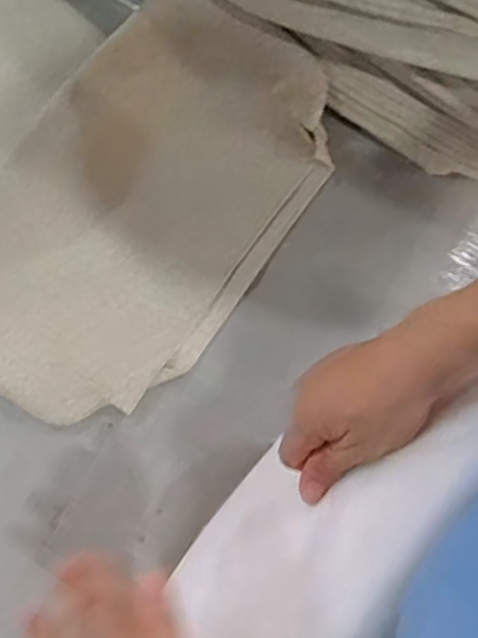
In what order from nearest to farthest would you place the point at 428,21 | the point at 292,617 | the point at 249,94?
the point at 292,617, the point at 428,21, the point at 249,94

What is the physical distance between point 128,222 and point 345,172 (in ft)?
0.765

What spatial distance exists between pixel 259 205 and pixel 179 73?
0.513ft

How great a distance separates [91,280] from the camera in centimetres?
62.2

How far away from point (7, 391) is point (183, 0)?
1.404ft

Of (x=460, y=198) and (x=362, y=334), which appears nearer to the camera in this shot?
(x=362, y=334)

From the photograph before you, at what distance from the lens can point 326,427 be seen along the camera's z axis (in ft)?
1.446

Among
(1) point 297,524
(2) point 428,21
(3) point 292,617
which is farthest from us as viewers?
(2) point 428,21

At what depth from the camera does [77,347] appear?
1.964 ft

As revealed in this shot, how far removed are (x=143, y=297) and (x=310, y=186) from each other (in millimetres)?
208

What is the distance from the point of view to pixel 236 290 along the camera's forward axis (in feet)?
2.062

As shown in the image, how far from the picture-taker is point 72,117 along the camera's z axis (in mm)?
599

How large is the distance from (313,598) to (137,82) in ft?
1.624

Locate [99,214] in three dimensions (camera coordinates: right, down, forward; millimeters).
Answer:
(-136, -102, 624)

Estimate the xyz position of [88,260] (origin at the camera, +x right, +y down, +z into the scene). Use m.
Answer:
(-0.147, -0.057, 0.623)

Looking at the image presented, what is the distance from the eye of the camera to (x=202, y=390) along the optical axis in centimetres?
59.8

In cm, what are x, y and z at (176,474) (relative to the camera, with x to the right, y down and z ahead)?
(-5.7, 14.3, 58.4)

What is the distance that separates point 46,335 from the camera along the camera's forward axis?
23.48 inches

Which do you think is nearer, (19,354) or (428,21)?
(428,21)

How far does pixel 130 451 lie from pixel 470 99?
0.437 meters

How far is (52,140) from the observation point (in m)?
0.596

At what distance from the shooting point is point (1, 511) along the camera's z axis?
1.838 feet

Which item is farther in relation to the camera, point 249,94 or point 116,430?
point 249,94
